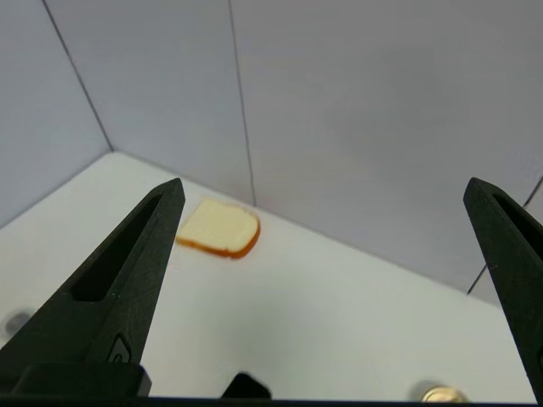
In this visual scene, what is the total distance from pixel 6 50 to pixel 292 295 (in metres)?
0.618

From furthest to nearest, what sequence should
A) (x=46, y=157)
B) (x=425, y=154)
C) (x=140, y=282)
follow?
(x=46, y=157)
(x=425, y=154)
(x=140, y=282)

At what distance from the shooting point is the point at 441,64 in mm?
371

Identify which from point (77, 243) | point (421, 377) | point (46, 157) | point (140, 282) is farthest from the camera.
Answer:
point (46, 157)

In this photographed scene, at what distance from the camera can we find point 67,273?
0.638 m

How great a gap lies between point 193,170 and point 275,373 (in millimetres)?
425

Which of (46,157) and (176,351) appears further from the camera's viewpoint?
(46,157)

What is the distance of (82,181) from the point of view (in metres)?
0.802

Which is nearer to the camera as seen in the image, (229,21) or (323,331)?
(229,21)

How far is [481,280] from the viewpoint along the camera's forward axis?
1.752 feet

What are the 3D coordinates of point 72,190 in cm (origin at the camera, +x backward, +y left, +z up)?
(-78.4, 41.4, 2.8)

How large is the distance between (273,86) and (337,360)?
39.1cm

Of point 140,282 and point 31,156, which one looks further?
point 31,156

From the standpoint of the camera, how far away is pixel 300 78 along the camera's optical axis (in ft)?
1.553

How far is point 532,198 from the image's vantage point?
413mm

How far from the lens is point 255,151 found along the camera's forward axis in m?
0.614

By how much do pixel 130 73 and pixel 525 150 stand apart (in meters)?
0.608

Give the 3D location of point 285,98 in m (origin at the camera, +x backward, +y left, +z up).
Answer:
(-0.507, -0.020, 0.145)

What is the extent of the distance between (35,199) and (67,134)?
0.482 feet

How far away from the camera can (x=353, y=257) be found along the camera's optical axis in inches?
24.64

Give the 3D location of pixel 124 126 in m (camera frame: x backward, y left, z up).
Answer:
(-0.780, 0.305, 0.159)

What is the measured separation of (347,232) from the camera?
0.625 m
